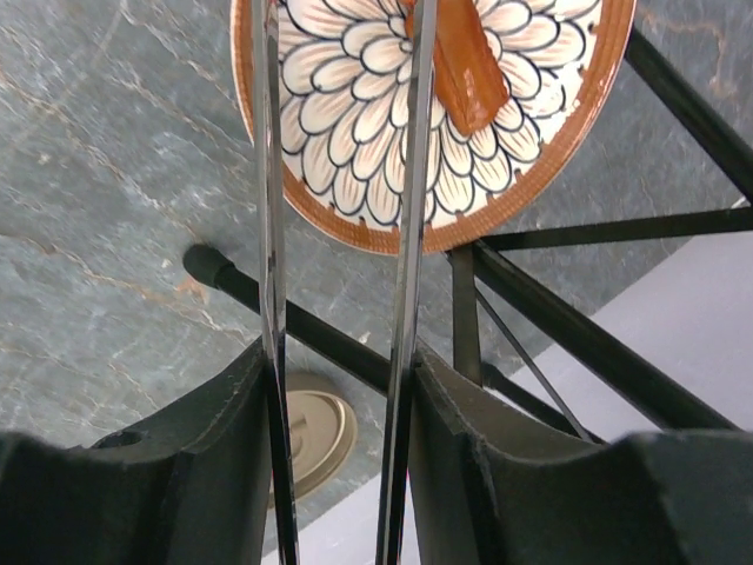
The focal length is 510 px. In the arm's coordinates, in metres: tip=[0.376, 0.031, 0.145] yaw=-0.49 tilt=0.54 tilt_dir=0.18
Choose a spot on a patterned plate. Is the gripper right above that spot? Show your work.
Patterned plate: pixel (557, 40)
Spot straight below the gripper: (224, 186)
Error right in the image ~ 0.181 m
Error up in the image ~ 0.060 m
Image right, in the arm's axes = (cos(yaw), sin(yaw)) = (cos(-0.49), sin(-0.49)) = (0.882, -0.471)
Image up, in the arm's axes = (-sin(yaw), cos(yaw)) = (0.471, 0.882)
Move = error right * image right + error up * image up = 0.181 * (0.882, -0.471) + 0.060 * (0.471, 0.882) = (0.188, -0.032) m
New position = tip + move = (0.376, 0.031) + (0.188, -0.032) = (0.564, -0.001) m
Length of the move = sqrt(0.188**2 + (-0.032)**2) = 0.191 m
Lined up (within 0.02 m)? 0.191 >= 0.02, so no
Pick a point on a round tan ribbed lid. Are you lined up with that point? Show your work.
Round tan ribbed lid: pixel (320, 412)
Spot straight below the gripper: (224, 186)
Error right in the image ~ 0.046 m
Error up in the image ~ -0.173 m
Image right, in the arm's axes = (cos(yaw), sin(yaw)) = (cos(-0.49), sin(-0.49)) = (0.882, -0.471)
Image up, in the arm's axes = (-sin(yaw), cos(yaw)) = (0.471, 0.882)
Move = error right * image right + error up * image up = 0.046 * (0.882, -0.471) + (-0.173) * (0.471, 0.882) = (-0.041, -0.174) m
New position = tip + move = (0.376, 0.031) + (-0.041, -0.174) = (0.335, -0.143) m
Length of the move = sqrt((-0.041)**2 + (-0.174)**2) = 0.179 m
Lined up (within 0.02 m)? 0.179 >= 0.02, so no
